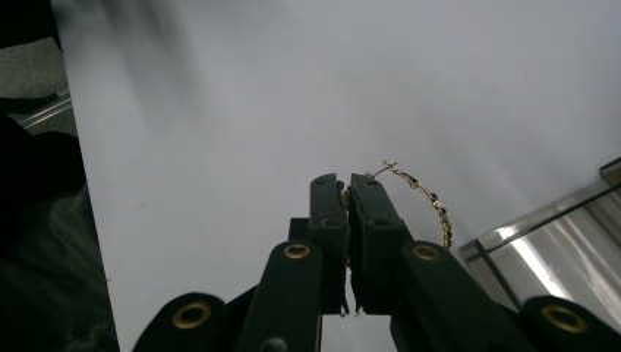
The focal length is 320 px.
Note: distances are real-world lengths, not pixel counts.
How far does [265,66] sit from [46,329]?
288 millimetres

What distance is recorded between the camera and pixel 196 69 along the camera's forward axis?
0.777ft

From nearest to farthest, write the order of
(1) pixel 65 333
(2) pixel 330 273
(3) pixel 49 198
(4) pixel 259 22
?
1. (2) pixel 330 273
2. (4) pixel 259 22
3. (1) pixel 65 333
4. (3) pixel 49 198

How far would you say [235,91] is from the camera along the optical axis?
223 mm

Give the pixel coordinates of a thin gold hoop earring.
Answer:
(445, 223)

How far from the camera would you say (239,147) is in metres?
0.206

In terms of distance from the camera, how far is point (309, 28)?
234mm

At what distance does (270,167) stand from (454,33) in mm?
152

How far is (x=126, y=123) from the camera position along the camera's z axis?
228 mm

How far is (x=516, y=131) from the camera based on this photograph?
7.10 inches

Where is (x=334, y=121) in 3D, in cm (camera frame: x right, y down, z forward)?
(1.6, -3.5, 20.2)

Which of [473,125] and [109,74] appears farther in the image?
[109,74]

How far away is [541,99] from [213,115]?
0.205 m

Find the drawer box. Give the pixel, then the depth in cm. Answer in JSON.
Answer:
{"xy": [557, 242], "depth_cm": 15.6}

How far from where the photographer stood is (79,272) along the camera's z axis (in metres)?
0.297

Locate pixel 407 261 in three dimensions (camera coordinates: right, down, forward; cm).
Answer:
(2.0, 1.8, 6.6)

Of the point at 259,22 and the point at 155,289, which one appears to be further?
the point at 259,22

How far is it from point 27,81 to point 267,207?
1654 mm

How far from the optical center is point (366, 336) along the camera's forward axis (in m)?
0.155
